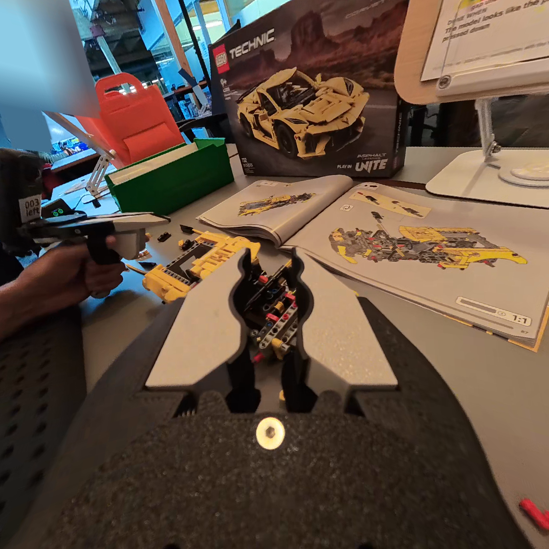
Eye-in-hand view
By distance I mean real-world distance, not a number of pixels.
**Give me the direct distance from point (186, 56) to point (285, 347).**
663.8 centimeters.

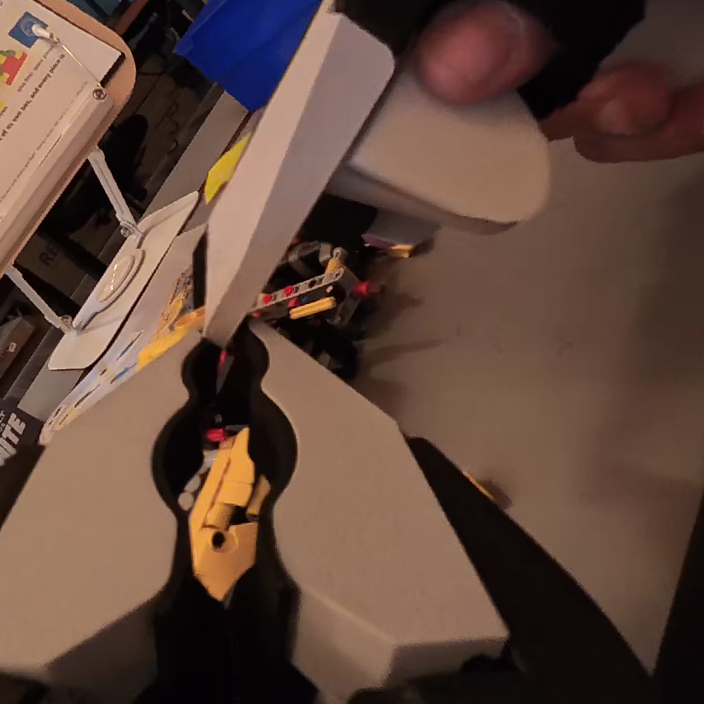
**Give me the direct distance from point (470, 581) to point (97, 237).**
297.0 centimeters.

